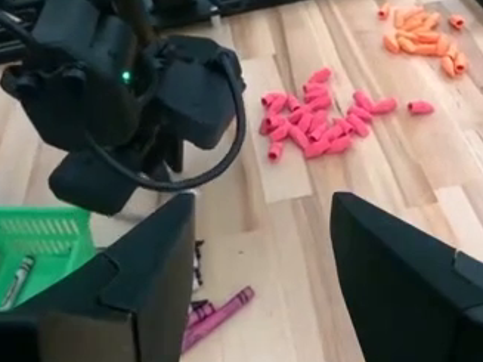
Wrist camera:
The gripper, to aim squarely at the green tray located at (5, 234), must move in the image down.
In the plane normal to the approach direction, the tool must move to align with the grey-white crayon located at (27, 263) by 0.176 m to the left and 0.195 m down.
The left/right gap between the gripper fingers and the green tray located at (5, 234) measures 0.193 m to the left.
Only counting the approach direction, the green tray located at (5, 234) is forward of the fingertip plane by 0.250 m.
